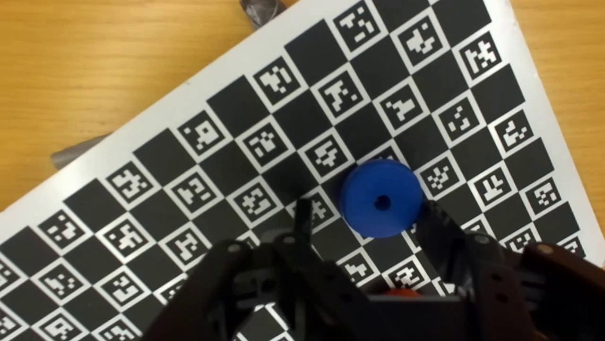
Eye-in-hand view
**Estimate where the blue disc is relative to the camera in 3D, returning x, y, z in millimeters with axes x right, y down, z forward.**
(35, 10, 157)

